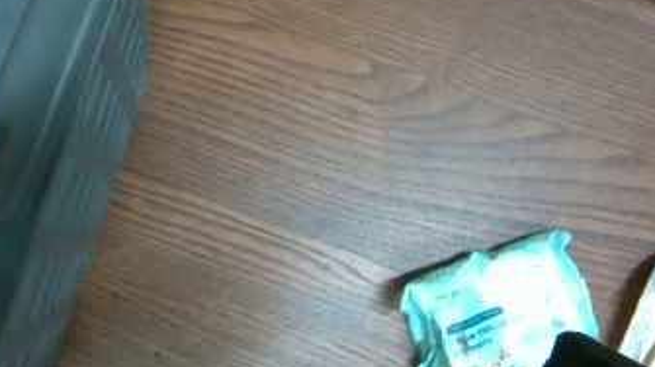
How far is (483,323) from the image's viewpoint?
1.266 ft

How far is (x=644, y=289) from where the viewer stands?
413 millimetres

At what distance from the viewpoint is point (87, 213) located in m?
0.314

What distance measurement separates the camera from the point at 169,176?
0.395 m

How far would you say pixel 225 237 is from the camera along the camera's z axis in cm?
39.6

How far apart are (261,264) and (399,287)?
3.42 inches

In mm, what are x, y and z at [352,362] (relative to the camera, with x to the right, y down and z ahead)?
(14, 108, 400)

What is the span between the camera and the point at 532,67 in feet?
1.429

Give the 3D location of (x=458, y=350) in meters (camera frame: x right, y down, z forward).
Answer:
(0.071, 0.092, 0.375)

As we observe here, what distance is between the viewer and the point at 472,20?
434 mm

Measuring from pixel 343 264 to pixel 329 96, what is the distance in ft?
0.352

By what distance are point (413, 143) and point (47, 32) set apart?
29.7 centimetres

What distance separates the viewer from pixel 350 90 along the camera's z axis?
41.7 centimetres

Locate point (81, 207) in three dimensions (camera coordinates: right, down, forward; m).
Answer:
(-0.120, 0.012, 0.297)

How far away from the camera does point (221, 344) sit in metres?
0.390

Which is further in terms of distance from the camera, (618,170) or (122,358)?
(618,170)

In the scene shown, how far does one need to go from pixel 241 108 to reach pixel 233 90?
1.3 centimetres

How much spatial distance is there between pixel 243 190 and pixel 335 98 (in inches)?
3.32

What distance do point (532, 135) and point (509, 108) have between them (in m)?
0.023

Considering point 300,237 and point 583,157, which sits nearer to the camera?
point 300,237
